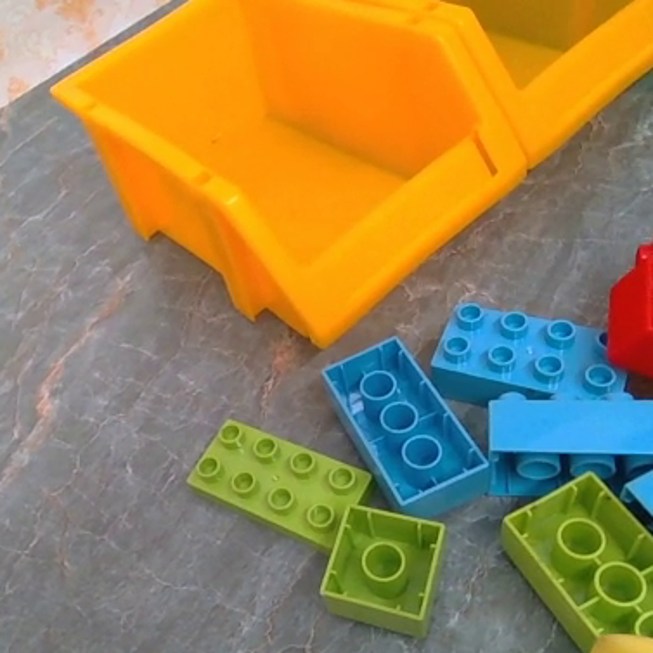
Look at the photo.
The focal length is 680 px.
the light blue brick at [414, 446] how wide
Answer in metres. Just the number.
Answer:
0.034
Work out how far the light blue brick at [414, 446] is from the orange-yellow bin at [310, 142]. Answer in metres. Just the number.
Answer:
0.211
Depth reading at the light blue brick at [414, 446]? Answer in metres. Just the number.
Answer:
0.233
